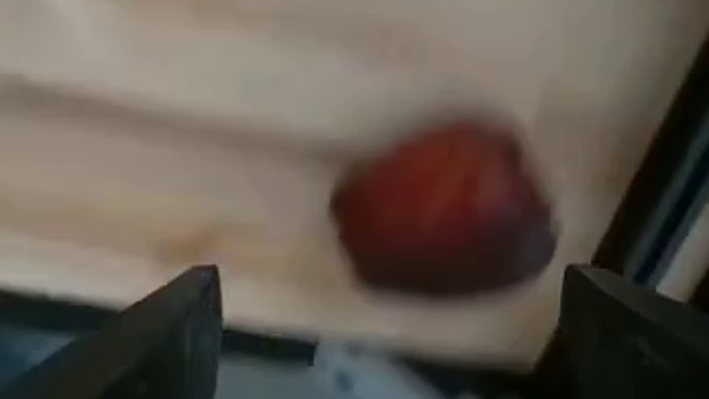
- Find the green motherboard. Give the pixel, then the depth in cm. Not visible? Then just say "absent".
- absent
